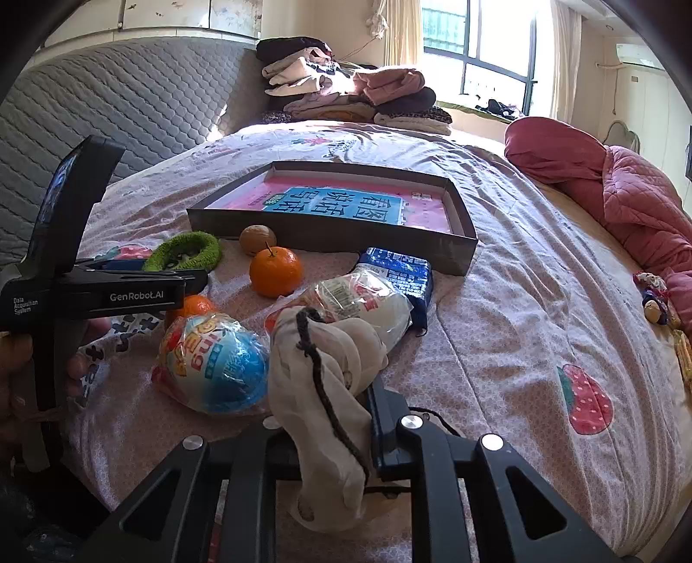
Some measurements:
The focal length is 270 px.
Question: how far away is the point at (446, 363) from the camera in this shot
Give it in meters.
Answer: 0.153 m or so.

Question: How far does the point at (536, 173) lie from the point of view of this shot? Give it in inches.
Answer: The point at (536, 173) sits about 23.4 in away.

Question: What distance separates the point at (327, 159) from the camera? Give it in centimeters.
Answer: About 50.5 cm from the camera.

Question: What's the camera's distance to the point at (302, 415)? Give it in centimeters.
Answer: 7.0 cm or so.

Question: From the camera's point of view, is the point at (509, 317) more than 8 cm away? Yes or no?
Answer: Yes

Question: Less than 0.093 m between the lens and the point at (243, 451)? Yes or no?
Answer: Yes

